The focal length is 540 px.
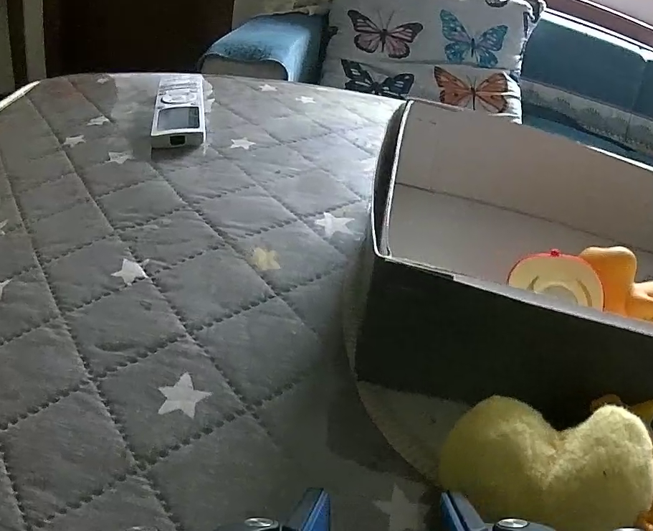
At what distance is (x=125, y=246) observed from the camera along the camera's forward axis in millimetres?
314

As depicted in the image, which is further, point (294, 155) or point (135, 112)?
point (135, 112)

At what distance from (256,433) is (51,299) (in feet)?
0.481

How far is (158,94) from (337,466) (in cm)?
42.1

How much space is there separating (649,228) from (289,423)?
321mm

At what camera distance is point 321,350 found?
25.8cm

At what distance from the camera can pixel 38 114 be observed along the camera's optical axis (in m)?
0.494

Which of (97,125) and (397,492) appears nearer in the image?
(397,492)

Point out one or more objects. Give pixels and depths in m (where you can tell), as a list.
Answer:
- orange rubber duck [646,290]: 0.258 m
- dark cardboard box [560,340]: 0.204 m
- yellow plush duck [547,463]: 0.157 m
- silver remote [177,112]: 0.456 m
- round apple-slice toy [554,284]
- grey star-patterned table cover [59,297]: 0.272 m

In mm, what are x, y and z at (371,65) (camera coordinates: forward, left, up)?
(1526, -120, 606)

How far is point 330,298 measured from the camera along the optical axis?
289 mm

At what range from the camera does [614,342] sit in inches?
7.78

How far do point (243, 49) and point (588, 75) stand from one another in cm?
123.4

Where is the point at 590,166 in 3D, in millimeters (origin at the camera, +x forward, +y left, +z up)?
(350, -187, 79)

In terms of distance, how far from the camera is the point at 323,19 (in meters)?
1.591

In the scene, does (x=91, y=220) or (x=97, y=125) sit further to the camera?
(x=97, y=125)

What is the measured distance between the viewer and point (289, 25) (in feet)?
4.671

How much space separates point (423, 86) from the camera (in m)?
1.517
